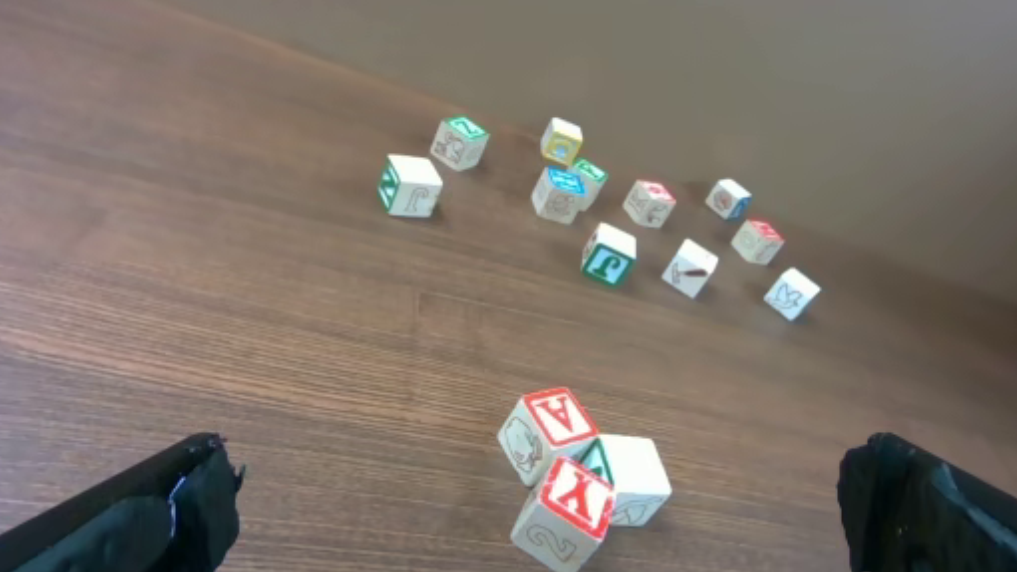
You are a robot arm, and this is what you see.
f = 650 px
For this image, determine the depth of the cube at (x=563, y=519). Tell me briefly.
Looking through the camera, the cube at (x=563, y=519) is about 10 in away.
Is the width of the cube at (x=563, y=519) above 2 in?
nope
